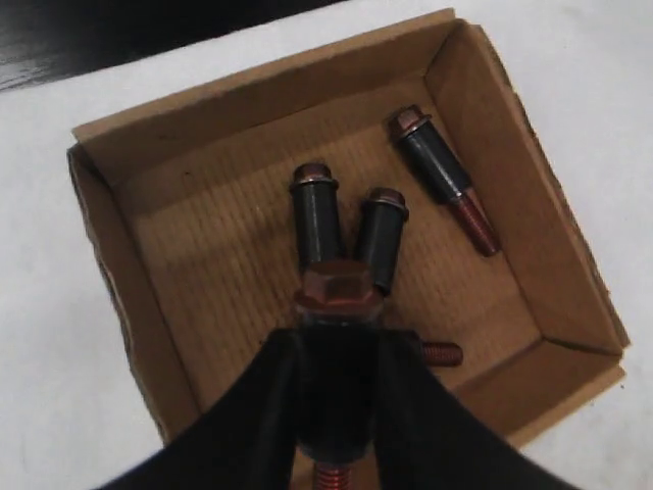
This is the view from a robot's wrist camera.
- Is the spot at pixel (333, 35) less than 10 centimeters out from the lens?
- no
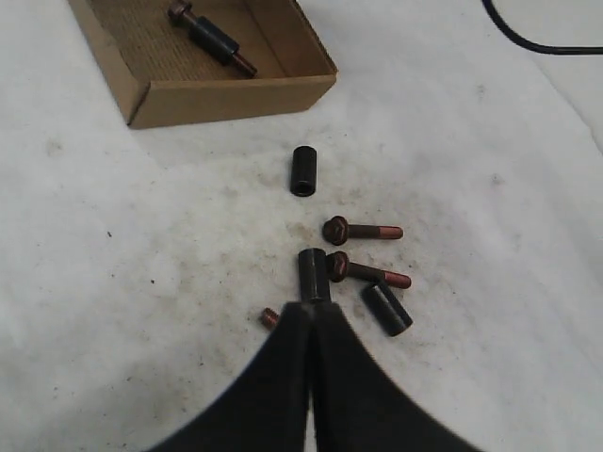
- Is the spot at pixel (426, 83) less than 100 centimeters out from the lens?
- yes
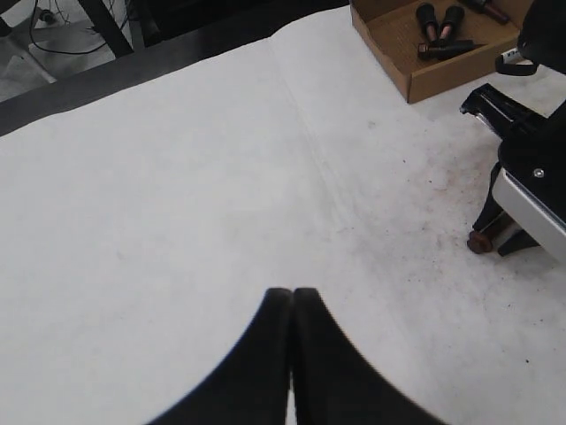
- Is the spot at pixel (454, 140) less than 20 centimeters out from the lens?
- no
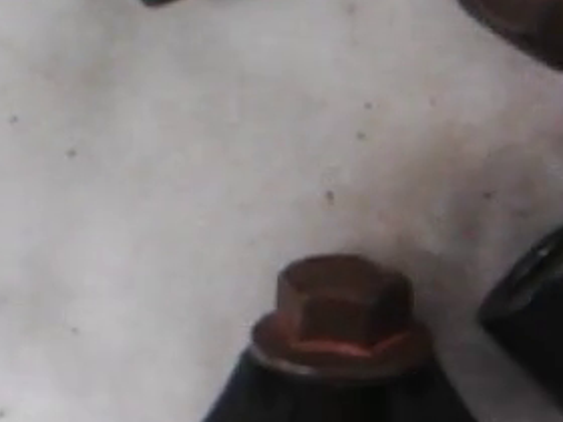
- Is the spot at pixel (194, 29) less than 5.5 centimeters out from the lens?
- no
